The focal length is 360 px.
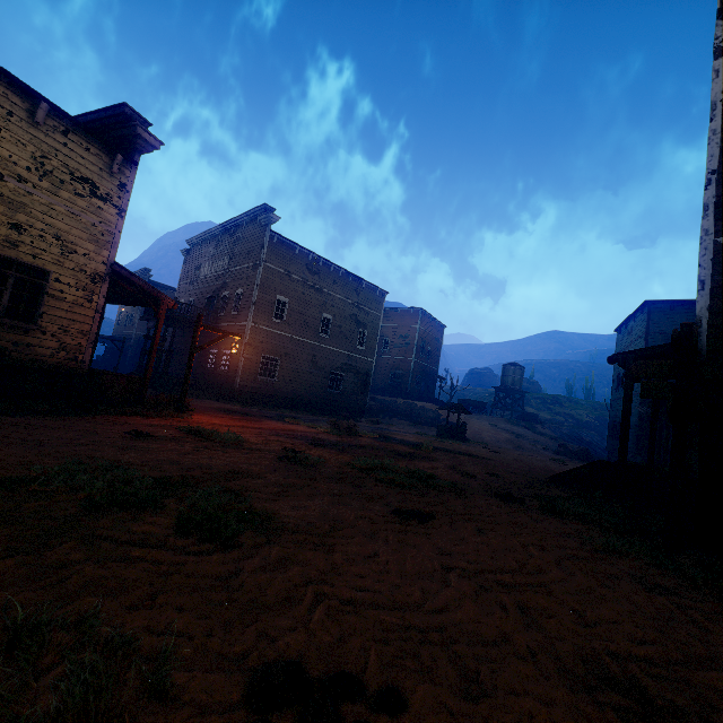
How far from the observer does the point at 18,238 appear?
8.47 m

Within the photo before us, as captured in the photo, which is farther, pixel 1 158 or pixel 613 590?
pixel 1 158

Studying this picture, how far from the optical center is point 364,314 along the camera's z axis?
1171 inches

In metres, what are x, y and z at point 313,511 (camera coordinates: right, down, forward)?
(-0.60, 1.88, 4.53)

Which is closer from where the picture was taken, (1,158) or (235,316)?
(1,158)

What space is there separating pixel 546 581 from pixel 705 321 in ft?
18.0

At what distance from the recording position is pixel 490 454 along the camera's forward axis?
16.2 m

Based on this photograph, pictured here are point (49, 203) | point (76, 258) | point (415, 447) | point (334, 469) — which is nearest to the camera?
point (334, 469)

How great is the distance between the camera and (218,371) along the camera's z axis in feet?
77.7

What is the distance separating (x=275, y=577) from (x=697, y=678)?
2797 mm

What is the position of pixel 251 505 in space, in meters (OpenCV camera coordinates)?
(-1.32, 1.73, 4.35)

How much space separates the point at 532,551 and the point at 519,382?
41348mm

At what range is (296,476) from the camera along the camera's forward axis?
20.5 ft

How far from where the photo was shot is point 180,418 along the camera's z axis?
1110cm

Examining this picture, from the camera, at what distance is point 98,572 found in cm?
246

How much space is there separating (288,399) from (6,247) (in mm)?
17659

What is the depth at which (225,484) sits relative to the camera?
5.00m

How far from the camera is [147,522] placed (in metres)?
3.38

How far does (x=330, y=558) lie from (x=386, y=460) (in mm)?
5690

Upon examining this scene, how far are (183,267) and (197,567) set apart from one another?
113 feet

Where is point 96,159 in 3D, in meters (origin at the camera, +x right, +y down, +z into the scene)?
(-7.16, -5.45, 9.77)

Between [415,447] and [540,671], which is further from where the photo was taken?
[415,447]

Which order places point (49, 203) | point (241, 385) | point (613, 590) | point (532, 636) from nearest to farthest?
point (532, 636) < point (613, 590) < point (49, 203) < point (241, 385)
